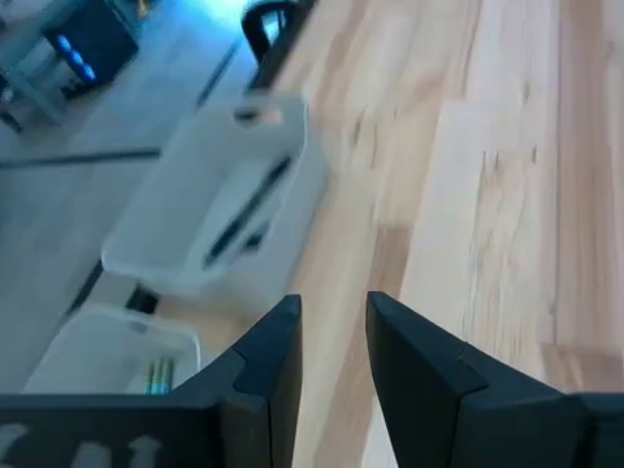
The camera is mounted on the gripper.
Input: Which is farther out, the surface at (27, 85) or the surface at (334, 319)?
Output: the surface at (27, 85)
Input: From where this photo was taken, how far away is the surface at (74, 94)?
Output: 3.26 m
Input: Nearer to camera: the surface at (476, 182), or the surface at (17, 369)?
Output: the surface at (476, 182)
Input: Depth to the surface at (503, 163), please.
Output: 0.35 m
